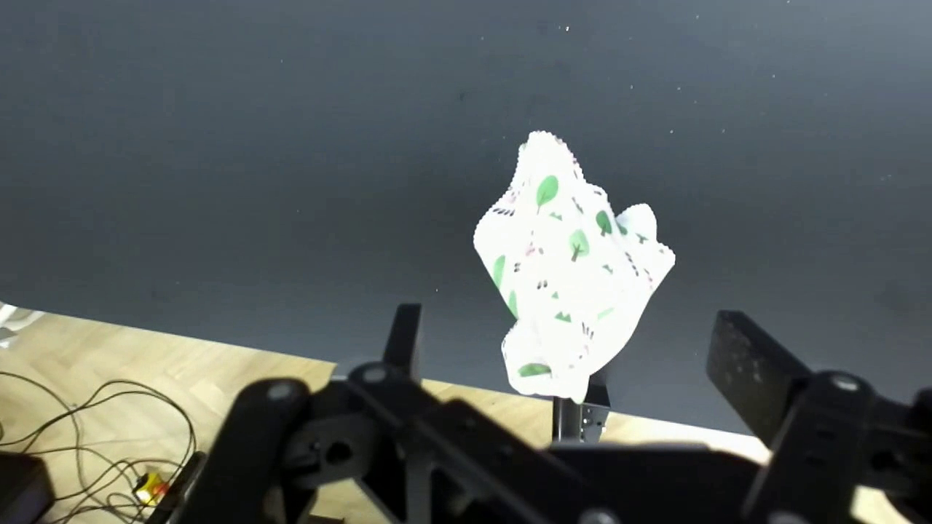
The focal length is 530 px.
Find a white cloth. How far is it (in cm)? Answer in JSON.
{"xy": [577, 260], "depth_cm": 25.5}
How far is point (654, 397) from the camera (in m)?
0.638
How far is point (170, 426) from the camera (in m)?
1.782
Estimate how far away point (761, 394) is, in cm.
13.2
